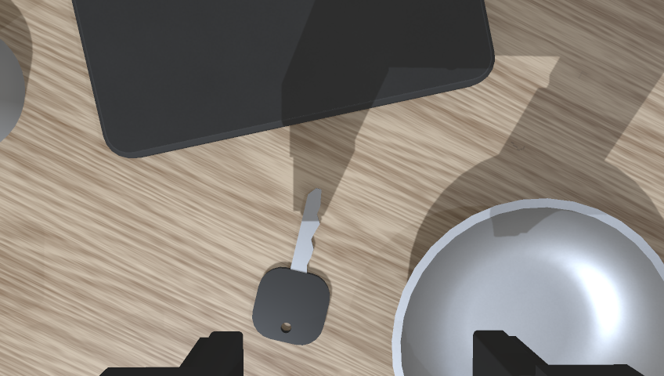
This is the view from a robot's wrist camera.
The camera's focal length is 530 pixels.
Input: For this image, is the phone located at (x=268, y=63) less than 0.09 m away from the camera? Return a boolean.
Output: False
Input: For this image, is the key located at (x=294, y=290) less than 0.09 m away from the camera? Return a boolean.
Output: False
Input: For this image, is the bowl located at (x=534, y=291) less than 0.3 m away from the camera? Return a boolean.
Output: True
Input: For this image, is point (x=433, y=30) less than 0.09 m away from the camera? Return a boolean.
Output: False
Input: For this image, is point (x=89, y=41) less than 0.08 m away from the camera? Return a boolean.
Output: False
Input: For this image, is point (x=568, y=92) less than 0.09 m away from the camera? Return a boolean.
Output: False
